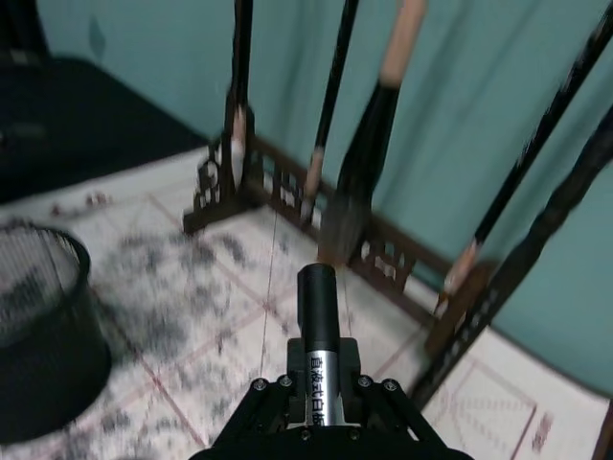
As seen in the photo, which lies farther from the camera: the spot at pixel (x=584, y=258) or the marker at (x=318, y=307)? The spot at pixel (x=584, y=258) lies farther out.
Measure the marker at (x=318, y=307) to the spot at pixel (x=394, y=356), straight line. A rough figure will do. They're about 0.12m apart.
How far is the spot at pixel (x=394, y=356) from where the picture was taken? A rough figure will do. The spot at pixel (x=394, y=356) sits about 0.26m away.
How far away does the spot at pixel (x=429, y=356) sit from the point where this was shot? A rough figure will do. About 0.24m.
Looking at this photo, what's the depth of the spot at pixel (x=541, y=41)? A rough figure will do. 0.26m or so.
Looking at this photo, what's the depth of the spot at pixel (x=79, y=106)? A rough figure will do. I'd estimate 0.46m.
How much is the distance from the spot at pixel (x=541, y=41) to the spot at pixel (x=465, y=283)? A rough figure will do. ~0.18m
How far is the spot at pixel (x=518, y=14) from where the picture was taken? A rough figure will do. I'd say 0.26m.
